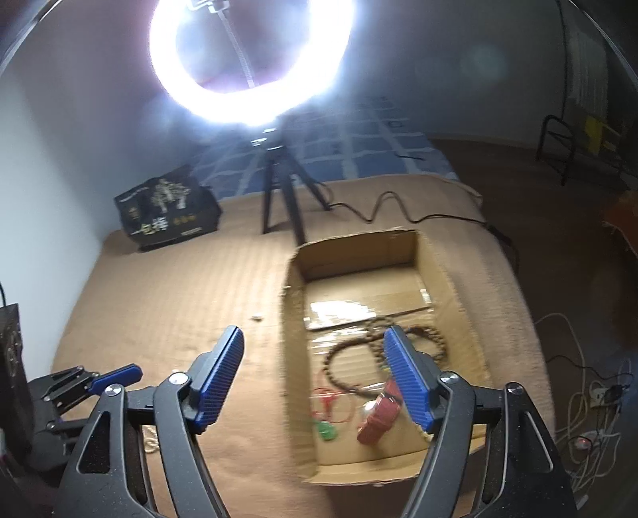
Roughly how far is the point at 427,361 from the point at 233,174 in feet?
2.345

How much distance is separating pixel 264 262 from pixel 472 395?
13.78 inches

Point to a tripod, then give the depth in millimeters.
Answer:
(288, 197), 329 millimeters

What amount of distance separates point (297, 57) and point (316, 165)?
0.411m

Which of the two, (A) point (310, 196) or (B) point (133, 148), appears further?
(B) point (133, 148)

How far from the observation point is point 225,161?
0.756m

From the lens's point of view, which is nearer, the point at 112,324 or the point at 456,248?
the point at 456,248

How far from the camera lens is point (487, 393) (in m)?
0.065

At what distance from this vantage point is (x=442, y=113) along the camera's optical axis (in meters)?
1.173

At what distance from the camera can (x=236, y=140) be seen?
91.6 cm

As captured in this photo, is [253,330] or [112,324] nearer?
[253,330]

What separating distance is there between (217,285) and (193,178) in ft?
0.686

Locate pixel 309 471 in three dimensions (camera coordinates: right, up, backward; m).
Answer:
(-0.004, -0.174, -0.151)

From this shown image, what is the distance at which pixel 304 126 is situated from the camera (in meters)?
0.856

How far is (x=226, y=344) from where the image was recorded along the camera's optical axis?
0.315 feet

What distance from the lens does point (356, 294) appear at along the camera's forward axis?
0.300m

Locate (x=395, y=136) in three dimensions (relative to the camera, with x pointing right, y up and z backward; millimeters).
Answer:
(256, 403, -665)

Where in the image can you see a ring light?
[251,60]

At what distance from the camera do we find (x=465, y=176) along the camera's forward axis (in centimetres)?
99.2
